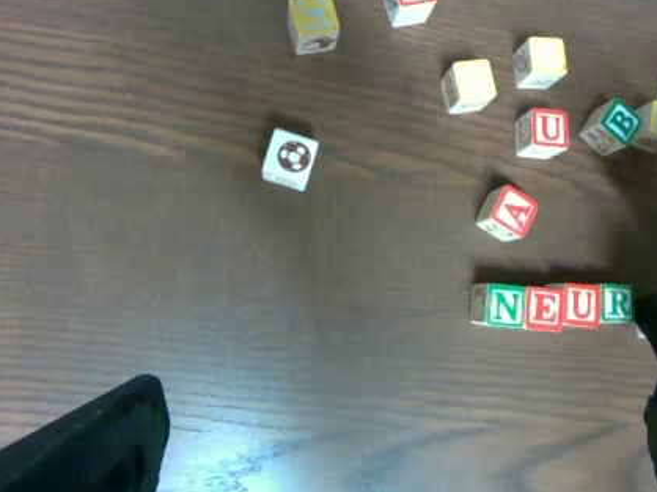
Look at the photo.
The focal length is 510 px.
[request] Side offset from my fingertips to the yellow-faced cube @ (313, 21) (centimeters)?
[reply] Probably 6.2 centimeters to the left.
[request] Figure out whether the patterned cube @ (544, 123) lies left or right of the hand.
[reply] I'd say right.
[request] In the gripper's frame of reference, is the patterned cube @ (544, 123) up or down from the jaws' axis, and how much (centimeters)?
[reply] It's 2.8 centimeters down in the gripper's frame.
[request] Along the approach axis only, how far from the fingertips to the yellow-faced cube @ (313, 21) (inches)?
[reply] Around 12.2 inches to go.
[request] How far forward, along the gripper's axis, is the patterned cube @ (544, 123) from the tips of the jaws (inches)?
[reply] The patterned cube @ (544, 123): 12.3 inches.
